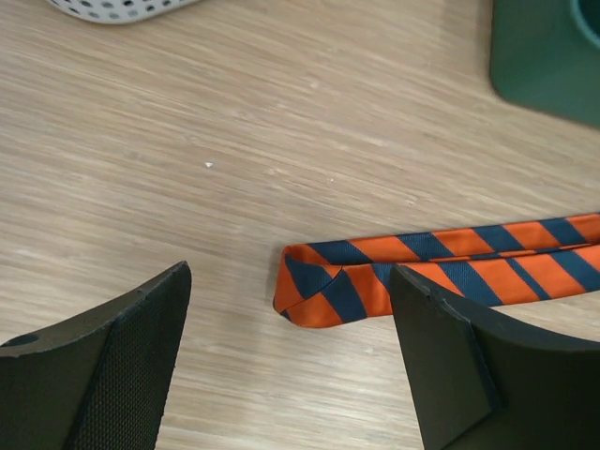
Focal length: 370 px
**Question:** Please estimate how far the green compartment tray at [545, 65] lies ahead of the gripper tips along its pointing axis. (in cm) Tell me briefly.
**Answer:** Approximately 16 centimeters.

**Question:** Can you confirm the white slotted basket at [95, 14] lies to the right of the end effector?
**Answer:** No

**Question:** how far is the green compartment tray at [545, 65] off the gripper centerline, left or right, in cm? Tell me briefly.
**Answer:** Close to 17 centimeters to the right.

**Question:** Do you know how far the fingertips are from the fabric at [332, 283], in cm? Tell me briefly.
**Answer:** About 7 centimeters.

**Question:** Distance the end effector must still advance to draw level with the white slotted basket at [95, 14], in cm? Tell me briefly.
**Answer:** Roughly 17 centimeters ahead of the tips.

